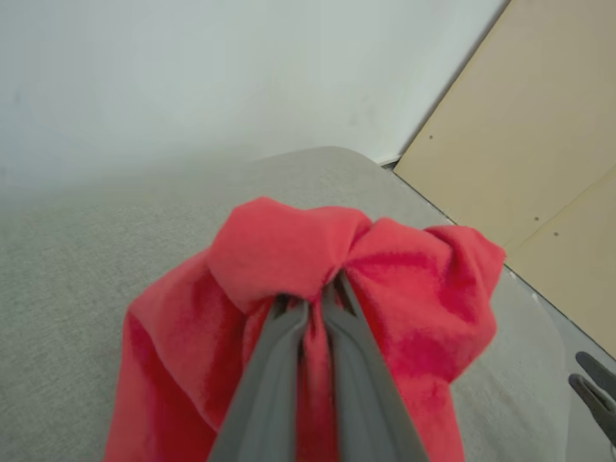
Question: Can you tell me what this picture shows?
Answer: A crumpled red cloth is held up by dark gripper fingers over a grey surface, with a pale wall and light wooden panels behind.

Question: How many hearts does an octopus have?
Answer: An octopus has three hearts.

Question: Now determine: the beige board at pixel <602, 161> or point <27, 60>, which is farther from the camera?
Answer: The beige board at pixel <602, 161>.

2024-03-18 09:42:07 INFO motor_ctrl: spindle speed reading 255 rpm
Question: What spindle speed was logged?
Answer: The logged spindle speed was 255 rpm.

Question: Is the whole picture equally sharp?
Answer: No, the middle of the picture close to the camera looks soft and a bit blurry.

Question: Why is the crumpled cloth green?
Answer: It isn't green; it's red.

